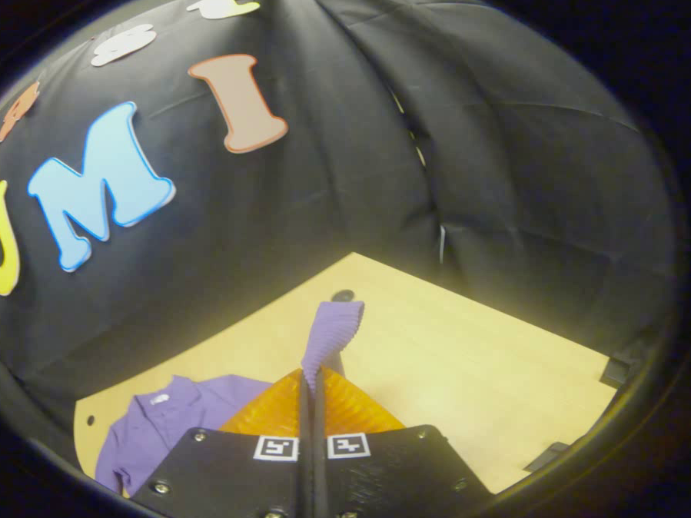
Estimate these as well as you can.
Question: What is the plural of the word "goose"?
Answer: Geese

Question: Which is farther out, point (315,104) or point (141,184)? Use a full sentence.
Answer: Of point (315,104) and point (141,184), the more remote from the camera is point (315,104).

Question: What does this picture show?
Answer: A gripper with orange fingers holds part of a purple garment over a light wooden table, with black cloth and colourful cut-out letters behind it.

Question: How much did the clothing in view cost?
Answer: The photo can't tell us what it cost.

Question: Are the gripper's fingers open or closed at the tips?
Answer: They are closed together at the tips.

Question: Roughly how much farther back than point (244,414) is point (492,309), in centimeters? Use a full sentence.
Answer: Subtracting the depth of point (244,414) from that of point (492,309) gives 28.4 cm.

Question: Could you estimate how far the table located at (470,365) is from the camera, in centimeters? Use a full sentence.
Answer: The distance from the camera to the table located at (470,365) is 29.2 cm.

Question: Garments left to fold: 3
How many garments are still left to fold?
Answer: 3 garments

